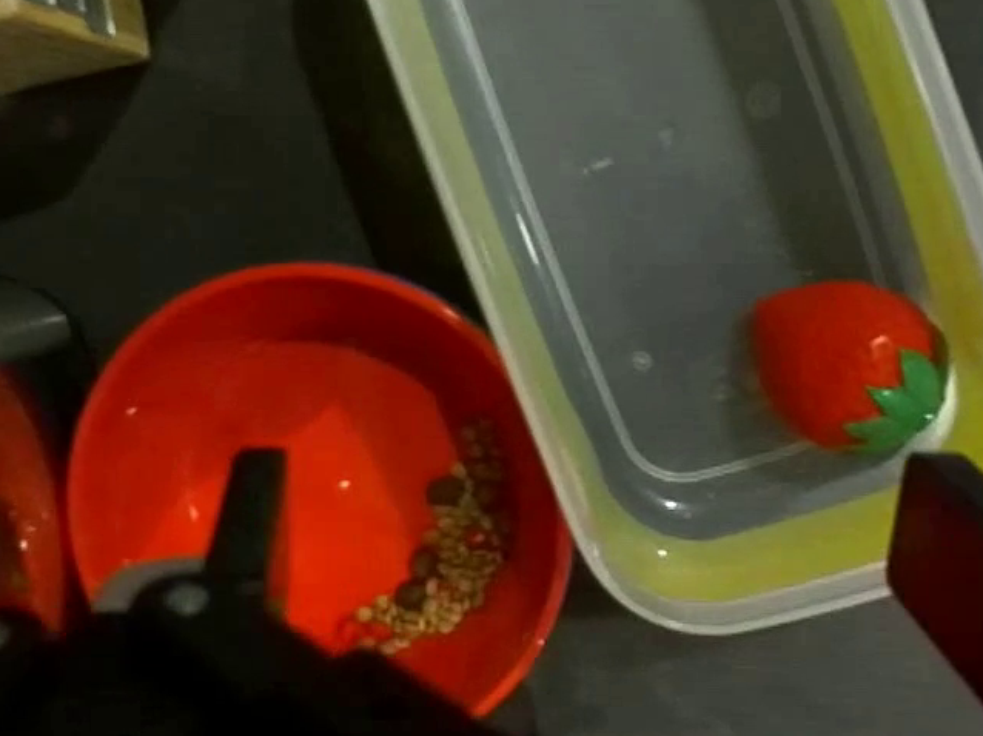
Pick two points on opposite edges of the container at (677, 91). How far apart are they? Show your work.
Actual size ≈ 12.1 cm
Opposite edges: (463, 256), (949, 81)
Apparent size = √((949 − 463)² + (256 − 81)²) = 517 px
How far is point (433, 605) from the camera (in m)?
0.36
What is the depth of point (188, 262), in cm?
36.6
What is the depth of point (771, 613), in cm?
26.9
